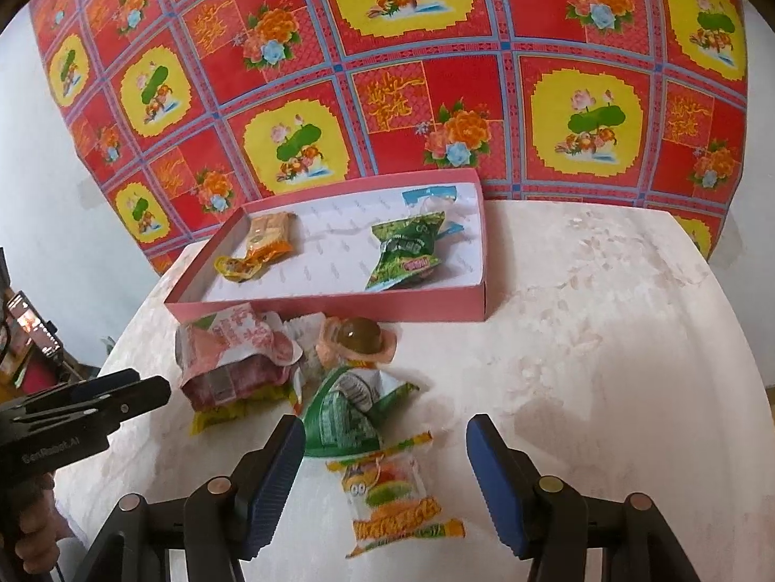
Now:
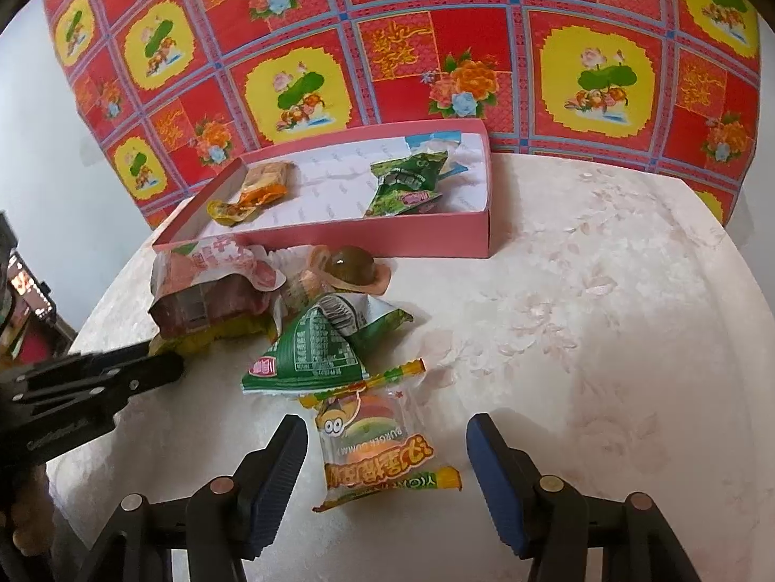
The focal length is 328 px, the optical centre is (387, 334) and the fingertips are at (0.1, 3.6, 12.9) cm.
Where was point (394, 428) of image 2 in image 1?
[409, 491]
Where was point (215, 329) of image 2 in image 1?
[240, 398]
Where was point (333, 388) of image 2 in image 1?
[355, 457]
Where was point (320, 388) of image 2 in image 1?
[344, 456]
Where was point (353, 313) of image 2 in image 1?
[369, 390]
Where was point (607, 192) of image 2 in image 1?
[596, 238]
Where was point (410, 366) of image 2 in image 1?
[420, 437]
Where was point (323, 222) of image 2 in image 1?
[332, 294]
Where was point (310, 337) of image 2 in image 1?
[334, 416]
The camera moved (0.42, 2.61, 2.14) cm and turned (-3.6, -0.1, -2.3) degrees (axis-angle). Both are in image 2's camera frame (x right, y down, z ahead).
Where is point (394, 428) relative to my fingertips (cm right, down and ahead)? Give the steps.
Match in image 1: (409, 491)
Lens distortion: too large to triangulate
Depth ≈ 11.0 cm
Right of the camera = (x - centre x) · depth / focal length = (394 - 387) · 11.0 / 328 = 0.2 cm
Down from the camera = (y - centre y) · depth / focal length = (428 - 334) · 11.0 / 328 = 3.2 cm
Offset = (right, down, depth) - fingertips = (0.2, 3.2, 11.0) - (0.1, 3.6, 12.9) = (0.1, -0.4, -1.9) cm
Would the fingertips close on that exact spot? yes
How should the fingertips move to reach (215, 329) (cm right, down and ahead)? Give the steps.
Match in image 1: (240, 398)
Lens distortion: too large to triangulate
Depth ≈ 16.8 cm
Right of the camera ≈ -9.8 cm
Down from the camera ≈ -0.3 cm
Offset = (right, down, depth) - fingertips = (-9.8, -0.3, 16.8) - (0.1, 3.6, 12.9) = (-9.9, -3.9, 3.9) cm
Would the fingertips close on that exact spot? no
